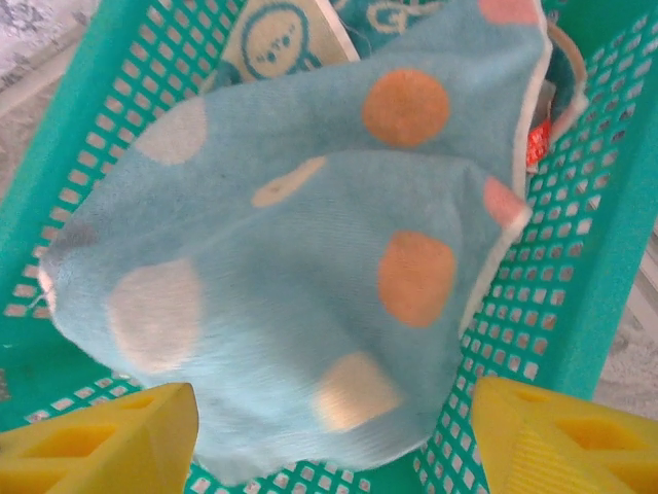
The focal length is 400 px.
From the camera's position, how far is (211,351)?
5.66 inches

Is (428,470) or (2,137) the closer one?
(428,470)

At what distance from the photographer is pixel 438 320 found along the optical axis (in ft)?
0.620

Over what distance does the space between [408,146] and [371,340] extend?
10.4cm

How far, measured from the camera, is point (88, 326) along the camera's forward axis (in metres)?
0.163

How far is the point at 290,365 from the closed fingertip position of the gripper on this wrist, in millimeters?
57

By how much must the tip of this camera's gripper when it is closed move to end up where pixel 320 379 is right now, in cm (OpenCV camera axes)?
(-0.5, 1.4, 5.8)

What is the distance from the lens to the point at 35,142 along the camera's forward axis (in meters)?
0.191

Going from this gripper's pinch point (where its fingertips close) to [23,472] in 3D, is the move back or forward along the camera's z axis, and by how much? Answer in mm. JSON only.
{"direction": "back", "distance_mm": 35}

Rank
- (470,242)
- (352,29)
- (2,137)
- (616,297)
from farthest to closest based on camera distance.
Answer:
(2,137)
(352,29)
(470,242)
(616,297)

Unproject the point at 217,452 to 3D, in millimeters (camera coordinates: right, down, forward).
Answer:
(-46, 83, 162)

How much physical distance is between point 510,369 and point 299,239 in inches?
4.22

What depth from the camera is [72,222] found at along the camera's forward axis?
0.667 ft

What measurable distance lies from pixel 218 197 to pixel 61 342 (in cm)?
12.6

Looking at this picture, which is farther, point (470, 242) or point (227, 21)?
point (227, 21)

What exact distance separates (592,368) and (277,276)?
11.9 centimetres

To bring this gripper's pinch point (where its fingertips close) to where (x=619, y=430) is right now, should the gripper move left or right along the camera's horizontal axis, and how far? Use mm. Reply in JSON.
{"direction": "right", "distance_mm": 48}

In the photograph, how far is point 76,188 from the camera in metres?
0.206

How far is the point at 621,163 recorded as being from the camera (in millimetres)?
156

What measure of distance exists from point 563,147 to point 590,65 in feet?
0.160

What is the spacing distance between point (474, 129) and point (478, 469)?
0.525 feet

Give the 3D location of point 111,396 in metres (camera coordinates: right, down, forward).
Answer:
(-0.122, 0.083, 0.221)

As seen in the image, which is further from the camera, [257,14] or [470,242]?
[257,14]

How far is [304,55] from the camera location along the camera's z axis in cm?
23.9

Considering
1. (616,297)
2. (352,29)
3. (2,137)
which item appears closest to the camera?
(616,297)

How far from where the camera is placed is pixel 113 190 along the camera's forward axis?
8.25 inches

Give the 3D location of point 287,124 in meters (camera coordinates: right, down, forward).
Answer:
(-0.022, -0.064, 0.208)
